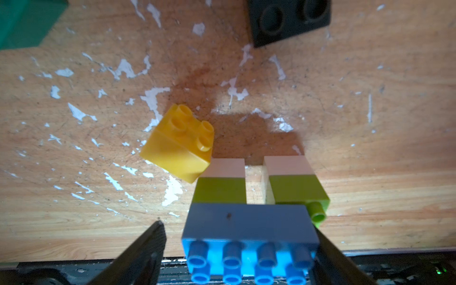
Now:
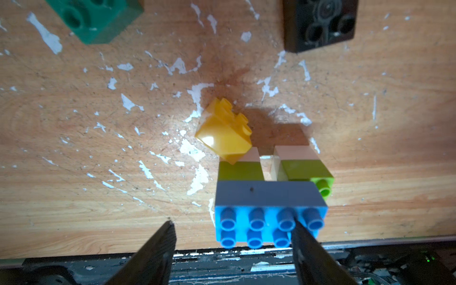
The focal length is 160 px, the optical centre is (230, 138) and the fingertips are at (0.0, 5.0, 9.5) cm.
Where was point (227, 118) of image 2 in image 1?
[176, 132]
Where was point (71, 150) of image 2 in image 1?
[31, 163]
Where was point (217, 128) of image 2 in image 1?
[163, 145]
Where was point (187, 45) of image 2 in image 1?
[130, 43]
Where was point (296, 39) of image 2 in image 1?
[252, 29]
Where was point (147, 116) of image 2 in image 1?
[102, 126]
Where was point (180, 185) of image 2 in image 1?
[153, 196]
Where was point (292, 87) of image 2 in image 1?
[264, 89]
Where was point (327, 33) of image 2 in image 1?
[291, 19]
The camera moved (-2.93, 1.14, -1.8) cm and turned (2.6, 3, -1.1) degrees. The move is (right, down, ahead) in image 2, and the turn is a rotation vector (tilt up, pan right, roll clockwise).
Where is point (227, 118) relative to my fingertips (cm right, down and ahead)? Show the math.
Same point in image 1: (176, 132)
Lens distortion: small
With the camera's turn undone = (176, 132) rotated by (-2.6, -3, 1.1) degrees = (167, 138)
Parallax in x = 167 - 227 = -60 px
Pixels from centre = 167 - 230 = -63 px
Depth = (focal length * move right - pixels from centre * move ahead) / parallax = (160 * (-2.93) - (-63) * (-1.8)) / (-60) = (-468.8 - 113.4) / (-60) = -582.2 / (-60) = 9.7 cm
Right of the camera = (x - centre x) * depth / focal length = (227 - 230) * 9.7 / 160 = -0.2 cm
Down from the camera = (y - centre y) * depth / focal length = (118 - 138) * 9.7 / 160 = -1.2 cm
From the fingertips = (right, down, depth) - fingertips = (-0.2, -1.2, 9.7) - (0.0, 5.0, 9.5) = (-0.2, -6.2, 0.2) cm
Would the fingertips close on that exact spot? no
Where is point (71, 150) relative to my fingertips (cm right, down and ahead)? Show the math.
Same point in image 1: (31, 163)
Lens distortion: small
With the camera's turn undone = (31, 163) rotated by (-2.6, -3, 1.1) degrees = (6, 168)
Parallax in x = 6 - 71 = -65 px
Pixels from centre = 6 - 230 = -224 px
Depth = (focal length * move right - pixels from centre * move ahead) / parallax = (160 * (-2.93) - (-224) * (-1.8)) / (-65) = (-468.8 - 403.2) / (-65) = -872 / (-65) = 13.4 cm
Right of the camera = (x - centre x) * depth / focal length = (71 - 230) * 13.4 / 160 = -13.3 cm
Down from the camera = (y - centre y) * depth / focal length = (150 - 138) * 13.4 / 160 = 1.0 cm
From the fingertips = (right, down, depth) - fingertips = (-13.3, 1.0, 13.4) - (0.0, 5.0, 9.5) = (-13.3, -4.0, 3.9) cm
Would the fingertips close on that exact spot? no
